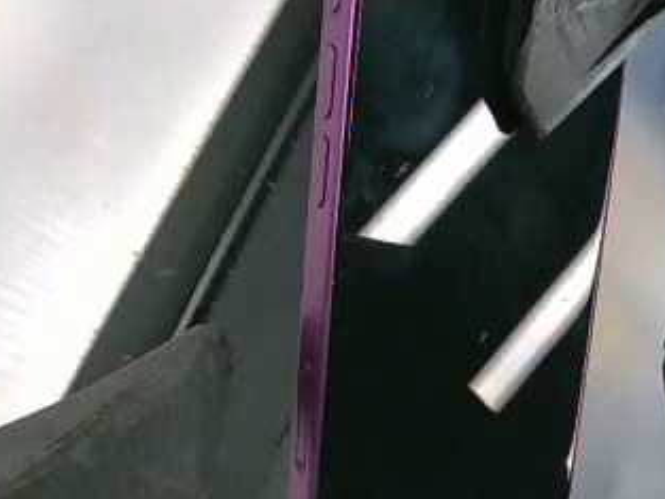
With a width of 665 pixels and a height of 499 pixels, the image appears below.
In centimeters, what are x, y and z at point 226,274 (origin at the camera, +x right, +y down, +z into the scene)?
(-4.8, 1.2, 39.5)

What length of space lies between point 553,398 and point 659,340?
487mm

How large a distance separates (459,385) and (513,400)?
0.01m

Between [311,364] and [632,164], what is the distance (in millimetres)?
526

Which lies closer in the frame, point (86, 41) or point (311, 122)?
point (86, 41)

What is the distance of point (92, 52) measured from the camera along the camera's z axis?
0.37m

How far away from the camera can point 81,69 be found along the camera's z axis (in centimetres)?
36.3

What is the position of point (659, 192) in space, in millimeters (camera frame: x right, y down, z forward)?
(257, -45, 629)

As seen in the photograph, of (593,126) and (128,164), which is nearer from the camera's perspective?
(593,126)

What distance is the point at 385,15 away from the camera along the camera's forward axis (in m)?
0.13

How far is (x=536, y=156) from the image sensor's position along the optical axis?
0.16m

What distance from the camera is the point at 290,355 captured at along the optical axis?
408mm

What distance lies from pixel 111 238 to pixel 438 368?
0.24 meters

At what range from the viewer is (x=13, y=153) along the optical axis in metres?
0.34

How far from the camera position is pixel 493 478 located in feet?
0.54

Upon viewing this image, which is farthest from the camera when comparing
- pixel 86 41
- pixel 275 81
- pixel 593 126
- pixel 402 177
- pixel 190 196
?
pixel 275 81

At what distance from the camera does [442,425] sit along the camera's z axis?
0.510 feet

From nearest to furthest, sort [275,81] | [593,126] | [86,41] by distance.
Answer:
1. [593,126]
2. [86,41]
3. [275,81]

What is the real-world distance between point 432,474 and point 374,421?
1.9cm

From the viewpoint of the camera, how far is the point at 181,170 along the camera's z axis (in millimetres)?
387

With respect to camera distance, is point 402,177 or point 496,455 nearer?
point 402,177

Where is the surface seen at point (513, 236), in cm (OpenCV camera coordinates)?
(3.5, -0.2, 15.7)

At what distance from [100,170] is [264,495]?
0.532ft
